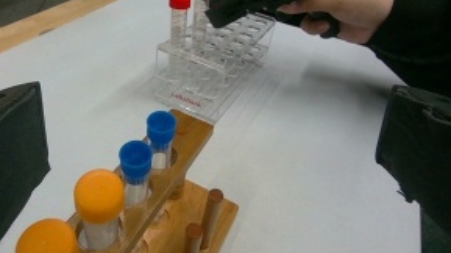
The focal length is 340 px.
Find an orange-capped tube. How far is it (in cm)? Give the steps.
Location: (47, 244)
Endpoints: (17, 244), (77, 244)
Size in the image = 77 − 17 = 60 px
True size ≈ 2.1 cm
Depth = focal length × true size ÷ size in the image = 340 × 2.1 ÷ 60 = 11.9 cm
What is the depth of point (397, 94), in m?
0.081
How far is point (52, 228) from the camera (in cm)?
12.8
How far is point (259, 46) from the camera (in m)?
0.454
